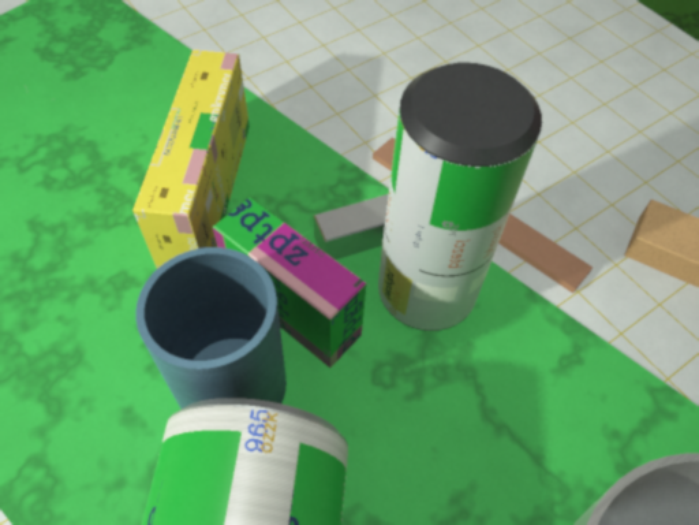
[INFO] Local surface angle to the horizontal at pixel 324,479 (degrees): 53
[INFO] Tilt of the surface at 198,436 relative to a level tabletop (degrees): 27
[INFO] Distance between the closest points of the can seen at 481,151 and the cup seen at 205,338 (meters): 0.060
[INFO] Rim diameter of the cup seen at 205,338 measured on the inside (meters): 0.047
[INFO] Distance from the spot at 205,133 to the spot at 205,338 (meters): 0.104
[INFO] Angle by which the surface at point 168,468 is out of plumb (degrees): 43
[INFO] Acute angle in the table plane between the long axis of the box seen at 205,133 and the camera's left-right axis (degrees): 84
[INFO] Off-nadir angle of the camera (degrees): 33
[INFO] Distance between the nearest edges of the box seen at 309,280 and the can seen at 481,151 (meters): 0.018
